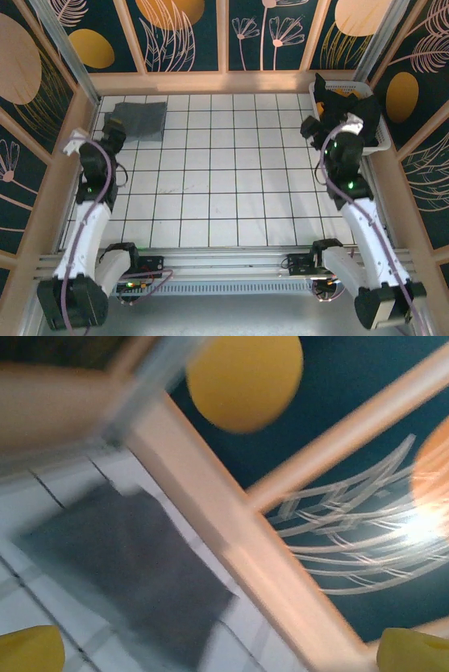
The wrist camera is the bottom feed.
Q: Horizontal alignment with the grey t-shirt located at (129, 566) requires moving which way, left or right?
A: Left, judging by the image.
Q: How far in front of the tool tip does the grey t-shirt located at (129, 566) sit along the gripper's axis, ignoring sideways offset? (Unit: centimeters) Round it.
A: Close to 26cm.
